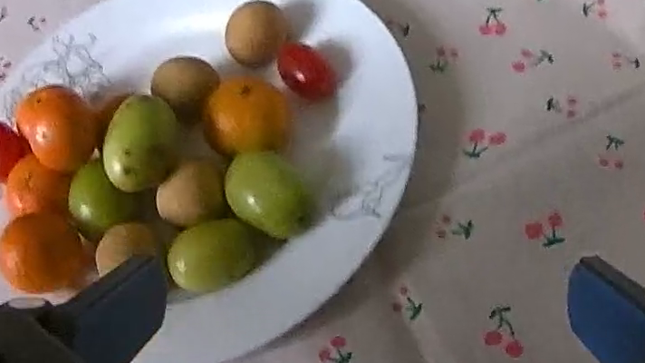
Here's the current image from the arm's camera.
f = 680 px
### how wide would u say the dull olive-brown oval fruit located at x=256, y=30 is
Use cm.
~2.5 cm

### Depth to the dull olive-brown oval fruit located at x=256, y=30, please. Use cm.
~27.8 cm

